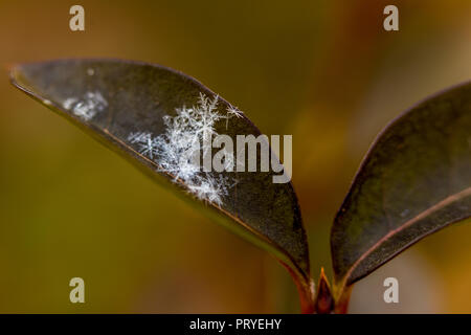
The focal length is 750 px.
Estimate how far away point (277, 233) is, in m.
0.056
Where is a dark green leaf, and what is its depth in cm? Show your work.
Location: (143, 114)
Endpoints: (24, 64), (307, 246)
Size in the image = √((307 - 24)² + (246 - 64)²) = 336 px
Actual size ≈ 2.5 cm
Depth = focal length × actual size / size in the image = 750 × 2.5 / 336 = 5.6 cm
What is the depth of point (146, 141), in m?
0.056
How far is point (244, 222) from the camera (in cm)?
5.5
